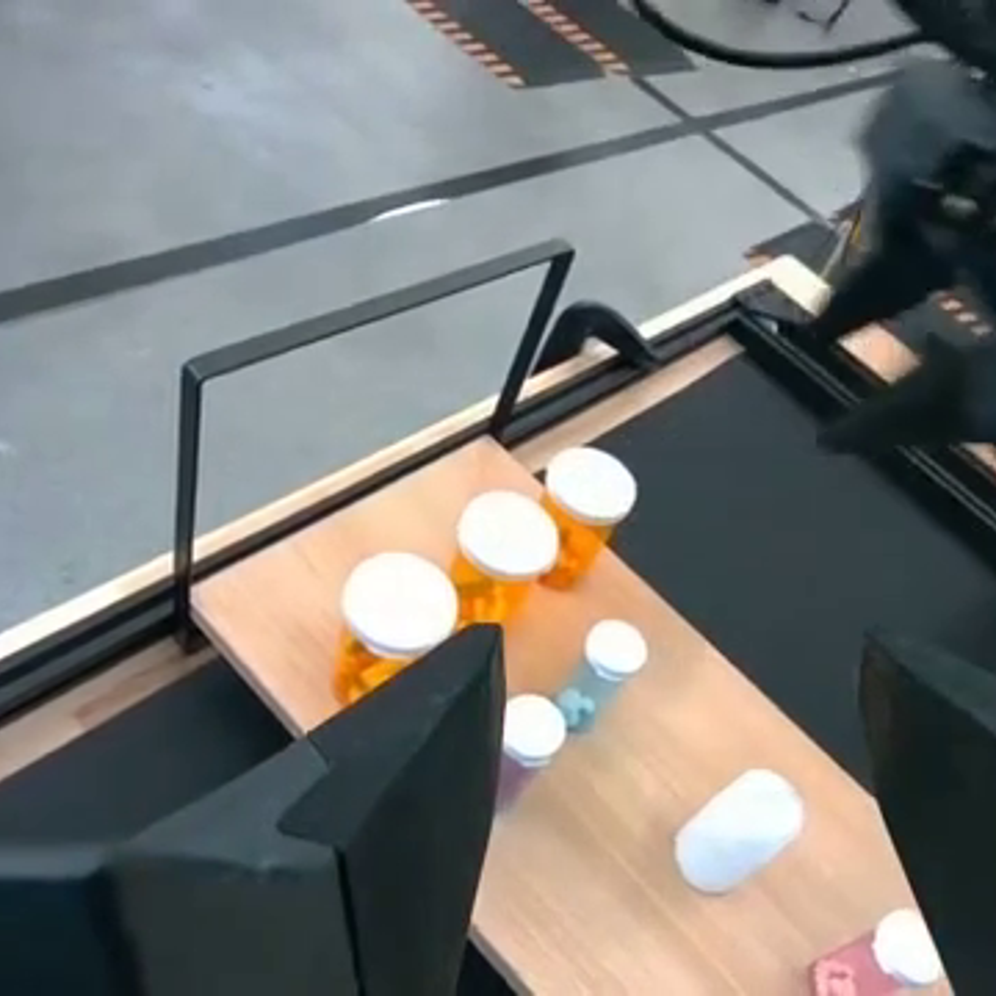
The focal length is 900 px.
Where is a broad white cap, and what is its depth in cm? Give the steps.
Location: (504, 527)
Edges: (473, 500), (543, 571)
Span in pixels = sqrt((543 - 473)**2 + (571 - 500)**2) = 100 px
Real span ~ 4.5 cm
Distance = focal length * real span / span in pixels = 900 * 4.5 / 100 = 40.5 cm
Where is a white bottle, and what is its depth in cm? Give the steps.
Location: (745, 825)
Edges: (711, 798), (765, 865)
Span in pixels = sqrt((765 - 711)**2 + (865 - 798)**2) = 86 px
Real span ~ 3.4 cm
Distance = focal length * real span / span in pixels = 900 * 3.4 / 86 = 35.6 cm
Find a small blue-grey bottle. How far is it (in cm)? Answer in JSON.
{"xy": [615, 651], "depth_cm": 38.5}
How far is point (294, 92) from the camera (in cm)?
228.6
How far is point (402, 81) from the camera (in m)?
2.51
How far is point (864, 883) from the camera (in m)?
0.42
